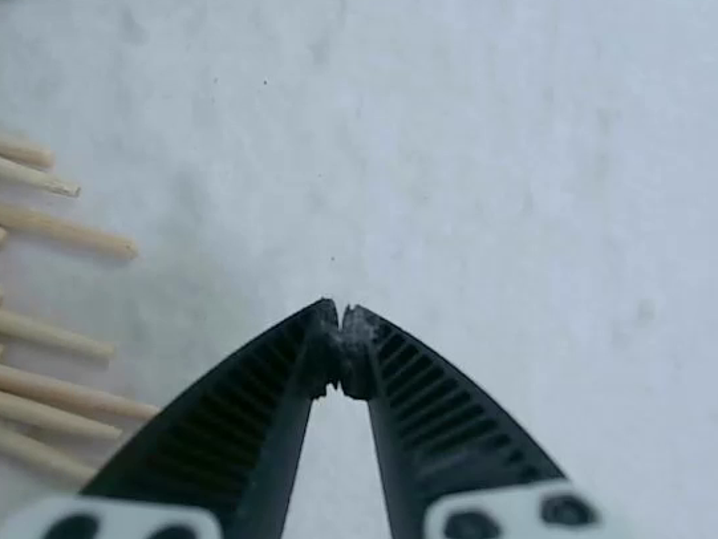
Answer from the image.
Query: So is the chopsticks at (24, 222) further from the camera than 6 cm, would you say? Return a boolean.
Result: True
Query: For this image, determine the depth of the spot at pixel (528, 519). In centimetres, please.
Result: 7.7 cm
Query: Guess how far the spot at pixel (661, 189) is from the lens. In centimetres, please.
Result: 20.5 cm
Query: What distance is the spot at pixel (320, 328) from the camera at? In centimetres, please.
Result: 12.6 cm
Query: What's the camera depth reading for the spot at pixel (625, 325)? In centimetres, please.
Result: 18.7 cm
